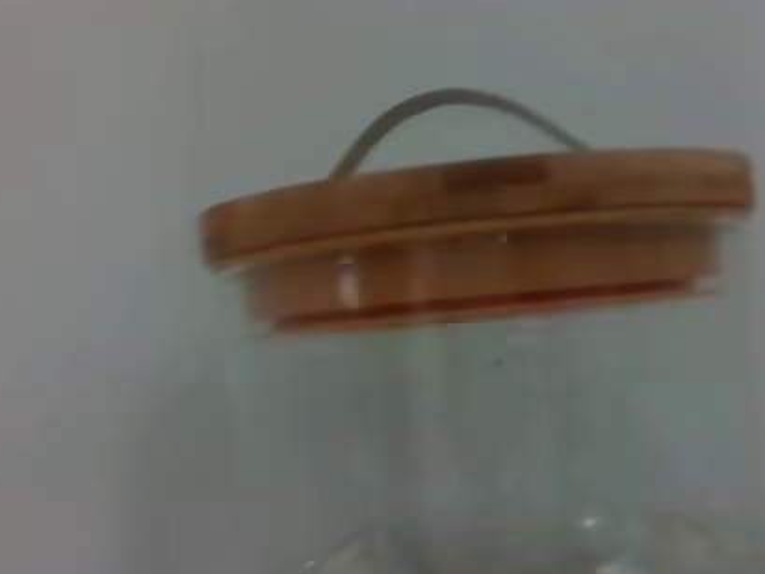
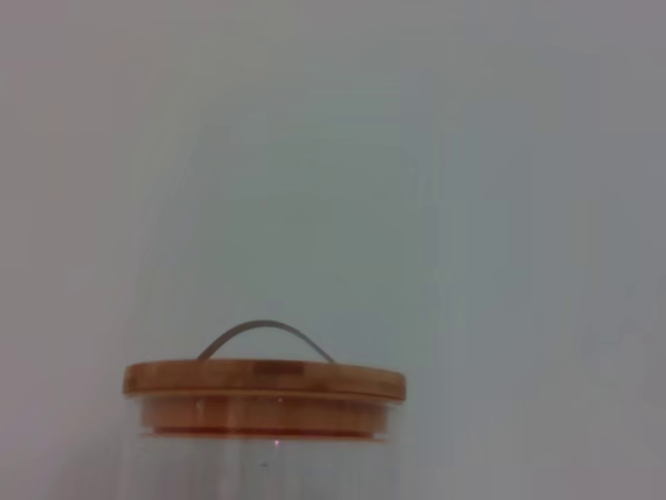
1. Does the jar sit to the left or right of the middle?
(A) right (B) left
B
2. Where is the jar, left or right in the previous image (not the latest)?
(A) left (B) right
B
